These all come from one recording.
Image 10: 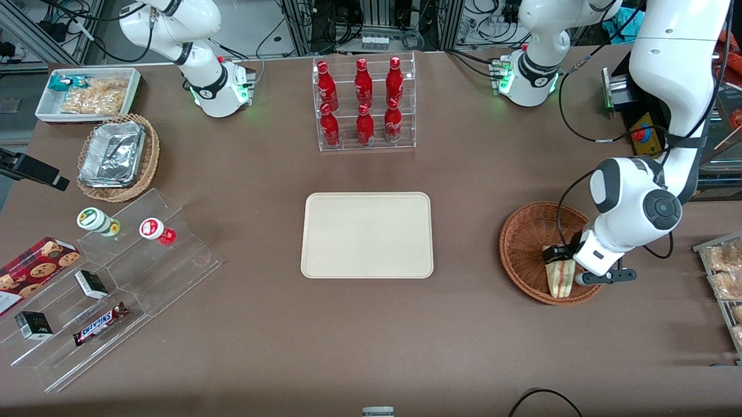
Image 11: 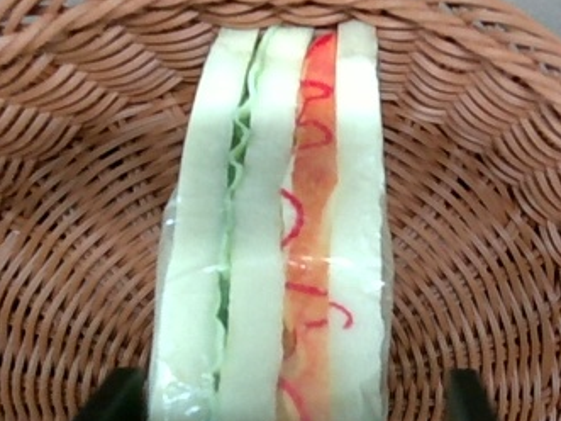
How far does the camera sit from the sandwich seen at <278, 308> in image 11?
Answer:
5.7 in
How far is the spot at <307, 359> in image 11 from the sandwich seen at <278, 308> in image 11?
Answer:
0.5 in
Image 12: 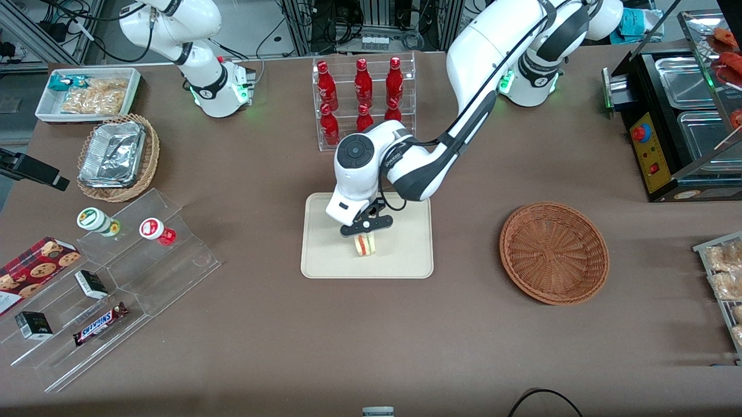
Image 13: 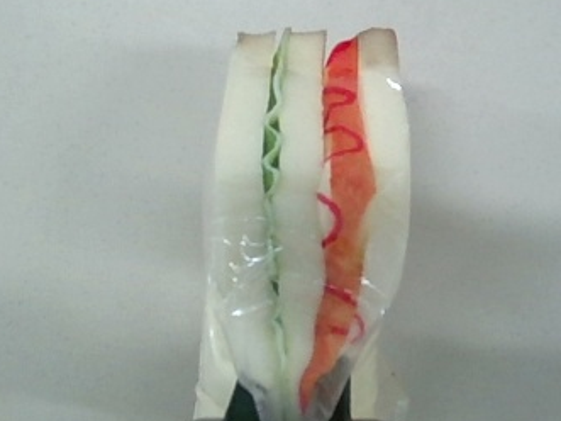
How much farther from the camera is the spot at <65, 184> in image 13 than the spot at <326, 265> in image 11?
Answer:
4.4 in
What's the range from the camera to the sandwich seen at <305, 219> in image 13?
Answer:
5.6 in
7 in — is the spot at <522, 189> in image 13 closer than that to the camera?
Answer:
no
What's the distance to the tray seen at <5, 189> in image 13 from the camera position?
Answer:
10.3 in
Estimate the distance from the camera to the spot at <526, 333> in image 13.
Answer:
10.3 in
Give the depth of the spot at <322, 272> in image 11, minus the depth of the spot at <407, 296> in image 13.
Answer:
-4.4 in
